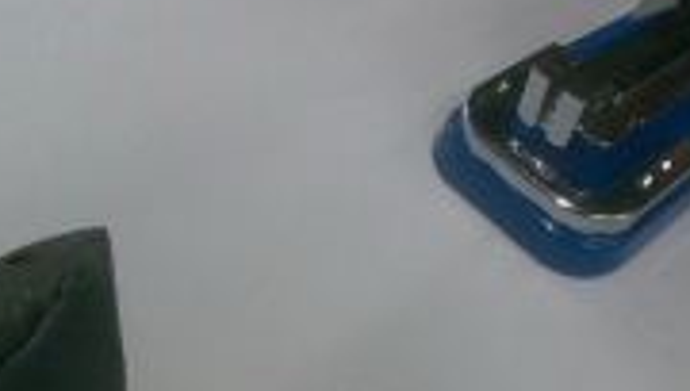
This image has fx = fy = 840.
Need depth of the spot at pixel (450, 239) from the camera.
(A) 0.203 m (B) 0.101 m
(A)
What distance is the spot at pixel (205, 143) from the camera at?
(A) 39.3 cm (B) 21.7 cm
(B)
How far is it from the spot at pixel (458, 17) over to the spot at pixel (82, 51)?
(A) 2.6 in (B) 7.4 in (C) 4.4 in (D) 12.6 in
(C)
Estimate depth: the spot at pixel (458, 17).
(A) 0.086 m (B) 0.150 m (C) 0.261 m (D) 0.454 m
(C)
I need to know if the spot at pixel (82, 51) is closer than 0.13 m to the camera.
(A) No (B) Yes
(A)
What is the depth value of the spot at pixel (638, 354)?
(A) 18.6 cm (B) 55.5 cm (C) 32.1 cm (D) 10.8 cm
(A)
